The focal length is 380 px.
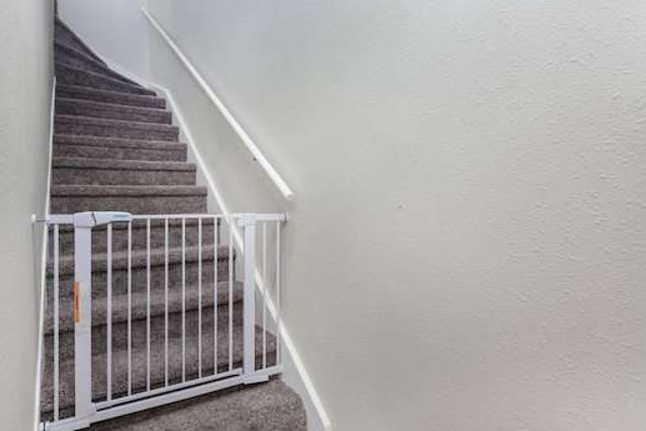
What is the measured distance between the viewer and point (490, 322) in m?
0.97

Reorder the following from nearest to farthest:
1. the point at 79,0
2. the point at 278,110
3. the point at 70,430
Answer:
the point at 70,430, the point at 278,110, the point at 79,0

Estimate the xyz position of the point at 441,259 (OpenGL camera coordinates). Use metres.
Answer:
(0.33, -0.12, -1.08)

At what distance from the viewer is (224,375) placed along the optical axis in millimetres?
1523

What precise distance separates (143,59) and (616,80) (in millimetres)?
4214

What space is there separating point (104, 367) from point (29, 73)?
1072 millimetres

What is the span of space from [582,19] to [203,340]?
169 cm

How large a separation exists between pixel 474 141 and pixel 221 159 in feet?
5.47

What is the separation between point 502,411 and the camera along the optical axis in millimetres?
945

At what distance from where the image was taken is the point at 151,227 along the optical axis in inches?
79.9

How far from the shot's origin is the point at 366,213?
1.31 metres

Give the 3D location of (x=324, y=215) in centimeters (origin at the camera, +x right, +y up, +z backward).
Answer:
(0, 0, -149)

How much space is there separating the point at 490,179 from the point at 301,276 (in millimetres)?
894

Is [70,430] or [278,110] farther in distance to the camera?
[278,110]

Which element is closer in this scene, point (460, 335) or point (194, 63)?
point (460, 335)

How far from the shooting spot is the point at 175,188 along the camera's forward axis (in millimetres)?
2269

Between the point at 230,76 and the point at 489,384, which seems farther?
the point at 230,76

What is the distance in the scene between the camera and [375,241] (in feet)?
4.18

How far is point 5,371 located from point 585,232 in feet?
3.78

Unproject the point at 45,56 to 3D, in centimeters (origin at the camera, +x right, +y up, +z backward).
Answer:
(-135, 77, -174)

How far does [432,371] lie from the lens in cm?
110

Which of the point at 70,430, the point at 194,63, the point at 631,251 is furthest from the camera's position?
the point at 194,63

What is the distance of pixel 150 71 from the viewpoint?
3808 millimetres
